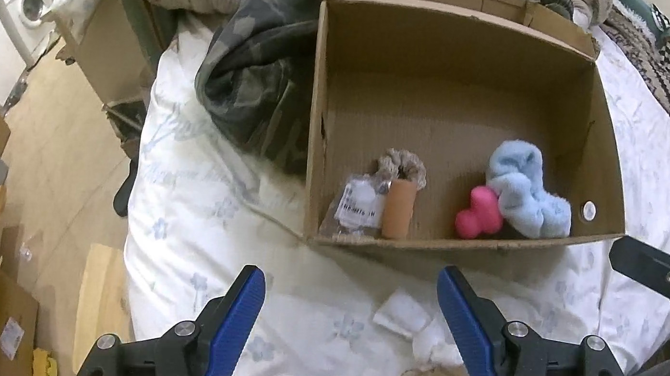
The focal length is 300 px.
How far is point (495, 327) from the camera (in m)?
0.07
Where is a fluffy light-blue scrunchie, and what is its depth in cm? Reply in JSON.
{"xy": [527, 195], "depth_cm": 21.6}
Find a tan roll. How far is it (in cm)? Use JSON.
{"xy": [398, 210], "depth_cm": 24.3}
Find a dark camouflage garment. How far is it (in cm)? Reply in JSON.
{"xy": [258, 90], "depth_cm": 26.5}
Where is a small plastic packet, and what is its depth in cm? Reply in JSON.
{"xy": [359, 207], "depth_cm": 24.2}
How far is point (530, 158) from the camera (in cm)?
23.1
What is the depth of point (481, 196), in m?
0.24
